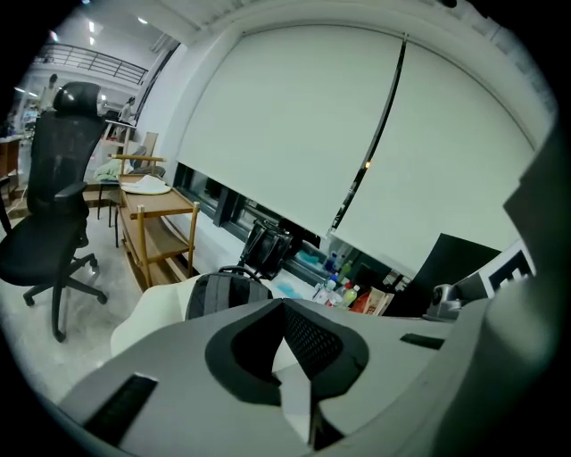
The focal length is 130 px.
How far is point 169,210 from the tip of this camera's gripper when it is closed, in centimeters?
57.4

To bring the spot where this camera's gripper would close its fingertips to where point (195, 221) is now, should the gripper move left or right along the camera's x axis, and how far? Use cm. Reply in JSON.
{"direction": "left", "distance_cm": 41.2}

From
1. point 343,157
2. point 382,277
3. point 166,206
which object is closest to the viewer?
point 166,206

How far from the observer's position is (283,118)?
702 millimetres

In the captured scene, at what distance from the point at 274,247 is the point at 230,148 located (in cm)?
79.1

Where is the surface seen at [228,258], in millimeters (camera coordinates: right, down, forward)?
(-356, 187, 804)

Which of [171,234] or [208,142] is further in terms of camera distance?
[208,142]

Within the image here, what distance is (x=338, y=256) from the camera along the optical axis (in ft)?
3.560

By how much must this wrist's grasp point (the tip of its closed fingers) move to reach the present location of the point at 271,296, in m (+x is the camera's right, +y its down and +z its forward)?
(-0.054, 0.177, 0.317)

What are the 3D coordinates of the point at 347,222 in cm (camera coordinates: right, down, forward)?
(32.9, -3.3, 67.5)

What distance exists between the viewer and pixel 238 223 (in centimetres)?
121.1

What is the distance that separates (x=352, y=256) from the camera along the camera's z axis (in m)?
1.060

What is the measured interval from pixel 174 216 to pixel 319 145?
1.231m

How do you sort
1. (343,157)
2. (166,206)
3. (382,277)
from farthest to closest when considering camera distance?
1. (382,277)
2. (343,157)
3. (166,206)

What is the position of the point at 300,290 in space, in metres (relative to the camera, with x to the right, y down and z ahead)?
(0.093, 0.386, 0.798)

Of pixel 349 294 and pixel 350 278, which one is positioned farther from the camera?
pixel 350 278

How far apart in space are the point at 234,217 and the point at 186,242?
0.573 m

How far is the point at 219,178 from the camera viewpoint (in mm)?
943

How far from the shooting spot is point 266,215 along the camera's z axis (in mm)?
1169

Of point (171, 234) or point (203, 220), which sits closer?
point (171, 234)

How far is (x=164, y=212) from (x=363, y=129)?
100.1cm

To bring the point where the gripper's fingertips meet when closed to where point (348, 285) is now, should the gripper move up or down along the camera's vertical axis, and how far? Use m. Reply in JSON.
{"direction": "down", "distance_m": 0.246}

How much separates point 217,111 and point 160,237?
112.6 centimetres

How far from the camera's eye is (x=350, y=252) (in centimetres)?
106.5

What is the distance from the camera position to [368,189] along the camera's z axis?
61.2 centimetres

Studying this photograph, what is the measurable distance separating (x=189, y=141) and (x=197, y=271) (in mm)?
1255

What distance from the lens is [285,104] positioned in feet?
2.240
